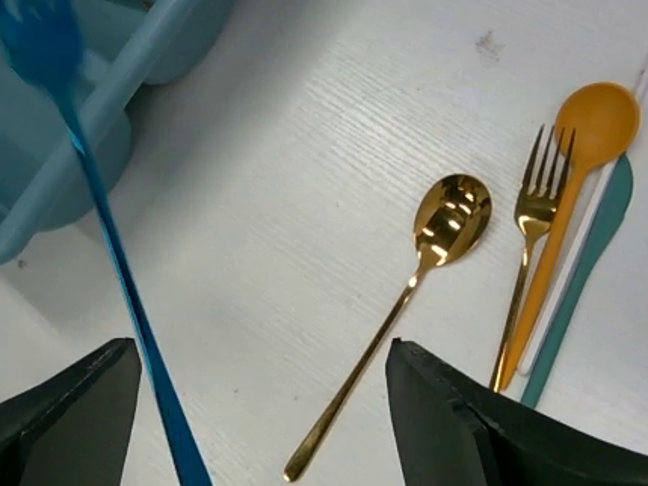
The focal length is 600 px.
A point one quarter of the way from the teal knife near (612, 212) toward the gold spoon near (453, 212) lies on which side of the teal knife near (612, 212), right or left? left
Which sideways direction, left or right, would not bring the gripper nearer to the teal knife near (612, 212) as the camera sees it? left
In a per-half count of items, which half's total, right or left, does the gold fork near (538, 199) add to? right
